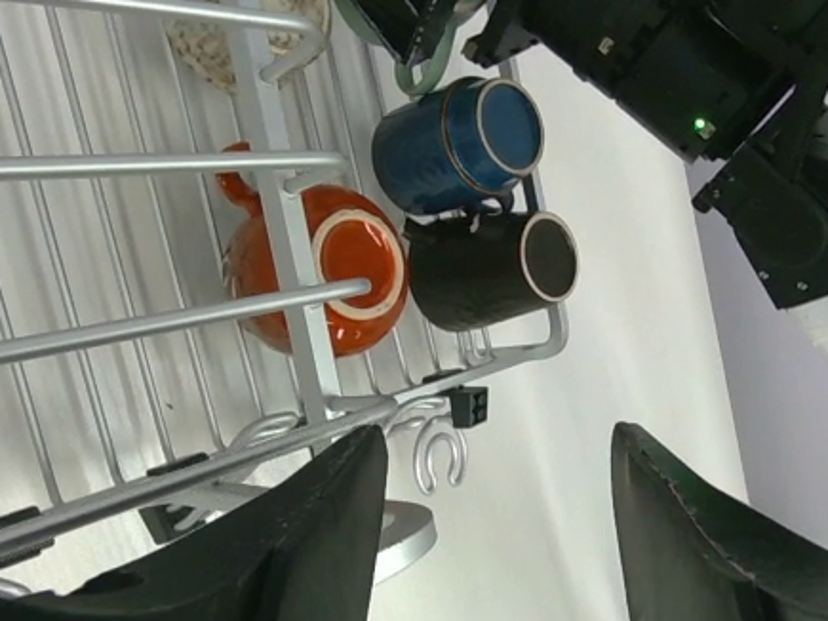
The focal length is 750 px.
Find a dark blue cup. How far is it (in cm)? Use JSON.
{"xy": [453, 151], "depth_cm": 38.3}
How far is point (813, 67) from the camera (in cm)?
27.2
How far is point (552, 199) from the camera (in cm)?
60.3
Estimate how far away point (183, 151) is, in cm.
38.2
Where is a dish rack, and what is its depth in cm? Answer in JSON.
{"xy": [69, 380], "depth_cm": 33.5}
